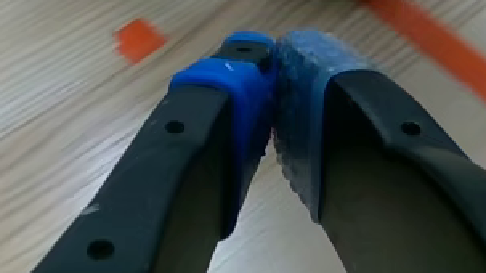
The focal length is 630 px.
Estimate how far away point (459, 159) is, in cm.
8.4
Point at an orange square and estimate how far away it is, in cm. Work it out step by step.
Location: (137, 39)
Edge pixels: (117, 52), (155, 28)
Apparent size = sqrt((155 - 117)**2 + (52 - 28)**2) = 45 px
Real size ~ 2.0 cm
Depth = focal length * real size / apparent size = 630 * 2.0 / 45 = 28.0 cm
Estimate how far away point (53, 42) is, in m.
0.274
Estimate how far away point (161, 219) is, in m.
0.075
